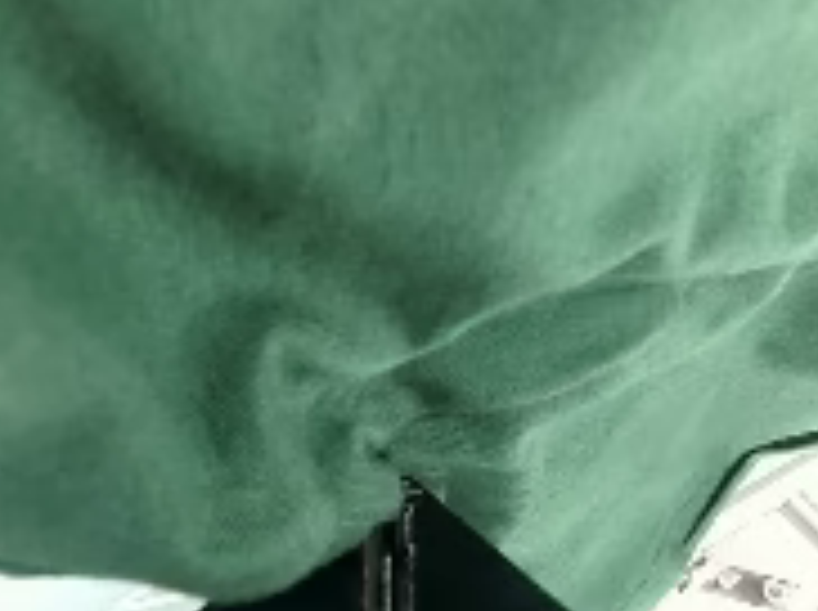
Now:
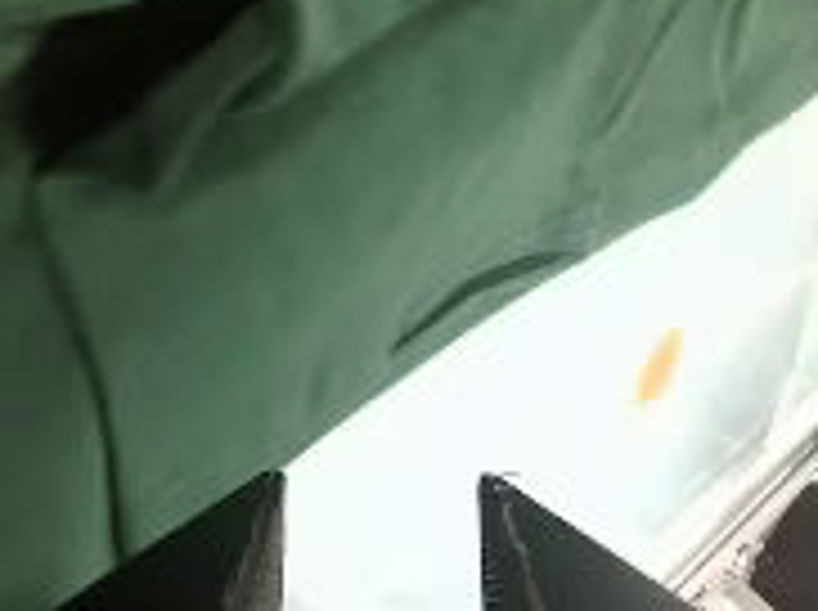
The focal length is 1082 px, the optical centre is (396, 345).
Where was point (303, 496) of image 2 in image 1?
out of view
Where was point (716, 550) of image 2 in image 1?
out of view
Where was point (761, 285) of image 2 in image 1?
out of view
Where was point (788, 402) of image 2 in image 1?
out of view
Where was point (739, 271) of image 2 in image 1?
out of view
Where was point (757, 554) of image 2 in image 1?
out of view
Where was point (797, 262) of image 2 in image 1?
out of view
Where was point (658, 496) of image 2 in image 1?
out of view
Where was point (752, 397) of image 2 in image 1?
out of view
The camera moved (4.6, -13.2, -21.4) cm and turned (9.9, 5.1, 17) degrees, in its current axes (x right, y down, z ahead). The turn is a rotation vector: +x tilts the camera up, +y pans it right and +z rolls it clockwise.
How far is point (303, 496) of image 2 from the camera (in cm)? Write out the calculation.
In image 1: out of view, so can't triangulate
Depth by eye ≈ 30.4 cm
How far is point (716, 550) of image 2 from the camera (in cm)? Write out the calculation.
In image 1: out of view, so can't triangulate
Depth by eye ≈ 65.5 cm
